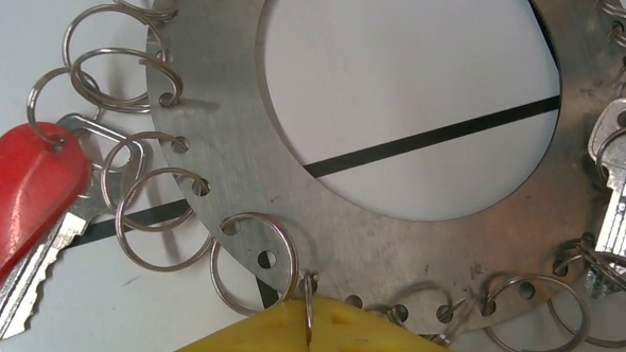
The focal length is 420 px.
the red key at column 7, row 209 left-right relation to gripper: left
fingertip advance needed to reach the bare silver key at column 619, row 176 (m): 0.033
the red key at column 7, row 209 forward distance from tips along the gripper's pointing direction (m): 0.009
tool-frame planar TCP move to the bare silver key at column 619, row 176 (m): right by 0.085 and up by 0.020
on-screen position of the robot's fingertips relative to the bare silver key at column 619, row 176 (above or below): below
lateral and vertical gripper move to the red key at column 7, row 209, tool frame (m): left by 0.066 and up by 0.024
